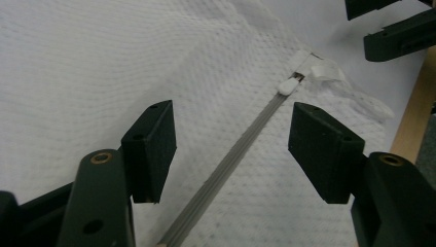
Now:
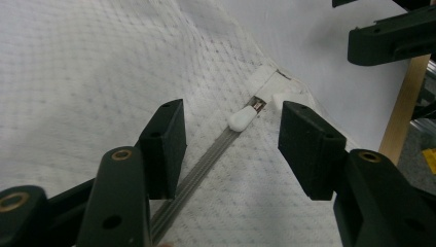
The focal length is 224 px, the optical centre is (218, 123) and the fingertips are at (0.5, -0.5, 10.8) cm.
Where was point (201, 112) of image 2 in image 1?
[256, 84]
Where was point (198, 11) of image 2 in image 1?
[250, 13]
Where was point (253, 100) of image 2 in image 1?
[294, 75]
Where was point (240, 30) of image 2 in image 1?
[281, 25]
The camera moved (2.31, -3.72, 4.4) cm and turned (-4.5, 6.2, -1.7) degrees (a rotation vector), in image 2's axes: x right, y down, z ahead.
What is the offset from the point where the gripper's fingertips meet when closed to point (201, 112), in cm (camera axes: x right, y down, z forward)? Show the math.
Match in image 1: (256, 84)
Lens distortion: small
Without the rotation = (256, 84) rotated by (4.5, -6.2, 1.7) degrees = (233, 67)
Parallax in y = 67 - 112 = -45 px
Pixels from centre = 67 - 123 = -56 px
Depth = (focal length * move down - pixels from centre * move ahead) / parallax = (224 * (-3.72) - (-56) * 4.4) / (-45) = (-833.28 - (-246.4)) / (-45) = -586.88 / (-45) = 13.0 cm
Right of the camera = (x - centre x) * depth / focal length = (201 - 218) * 13.0 / 224 = -1.0 cm
Down from the camera = (y - centre y) * depth / focal length = (112 - 123) * 13.0 / 224 = -0.6 cm
Offset = (right, down, depth) - fingertips = (-1.0, -0.6, 13.0) - (0.5, -0.5, 10.8) = (-1.5, -0.1, 2.2) cm
If I closed now, would that point be between the fingertips? no
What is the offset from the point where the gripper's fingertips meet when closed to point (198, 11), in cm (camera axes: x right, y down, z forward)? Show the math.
Match in image 1: (250, 13)
Lens distortion: small
Without the rotation = (250, 13) rotated by (4.5, -6.2, 1.7) degrees = (230, -8)
Parallax in x = 230 - 198 = 32 px
Pixels from centre = 230 - 218 = 12 px
Depth = (focal length * move right - pixels from centre * move ahead) / parallax = (224 * 2.31 - 12 * 4.4) / 32 = (517.44 - 52.8) / 32 = 464.64 / 32 = 14.5 cm
Right of the camera = (x - centre x) * depth / focal length = (198 - 218) * 14.5 / 224 = -1.3 cm
Down from the camera = (y - centre y) * depth / focal length = (11 - 123) * 14.5 / 224 = -7.2 cm
Offset = (right, down, depth) - fingertips = (-1.3, -7.2, 14.5) - (0.5, -0.5, 10.8) = (-1.8, -6.7, 3.7) cm
If I closed now, would that point be between the fingertips? no
